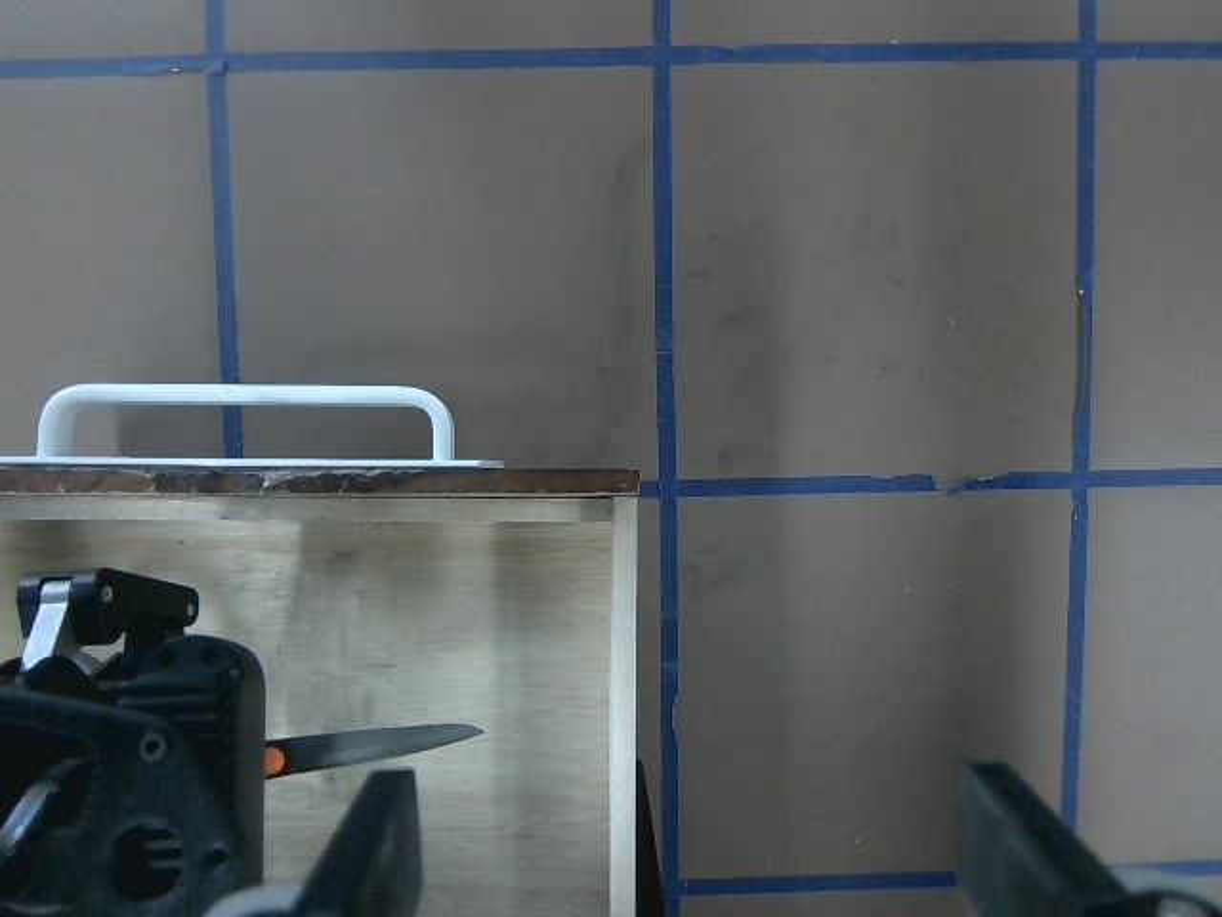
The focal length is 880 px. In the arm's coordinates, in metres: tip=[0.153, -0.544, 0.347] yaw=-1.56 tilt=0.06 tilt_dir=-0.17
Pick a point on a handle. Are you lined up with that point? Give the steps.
Handle: at (65, 405)
Spot straight below the gripper: (641, 587)
Gap right in the picture ≈ -0.233 m
Gap up in the picture ≈ 0.077 m
Picture right, in the arm's axes = (cos(yaw), sin(yaw)) = (cos(-1.56), sin(-1.56)) = (0.011, -1.000)
Picture up, in the arm's axes = (-sin(yaw), cos(yaw)) = (1.000, 0.011)
Move = gap right * picture right + gap up * picture up = -0.233 * (0.011, -1.000) + 0.077 * (1.000, 0.011) = (0.074, 0.234) m
Target = tip + move = (0.153, -0.544) + (0.074, 0.234) = (0.227, -0.310) m
Length of the move = sqrt(0.074^2 + 0.234^2) = 0.245 m
Lined up (within 0.02 m)? 0.245 >= 0.02, so no
